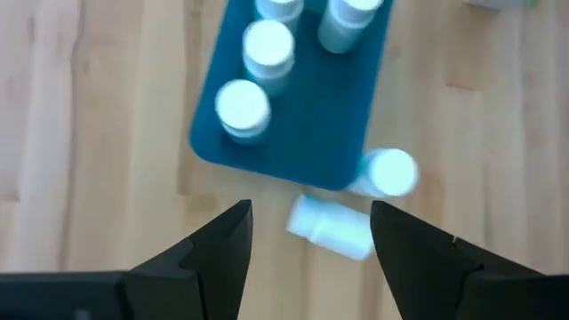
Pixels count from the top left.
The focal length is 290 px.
The horizontal direction the cap at pixel 242,99 must move in the image to reach the pill bottle at pixel 388,174 is right.
The pill bottle at pixel 388,174 is the target; the vertical direction the cap at pixel 242,99 needs to travel in the image is down.
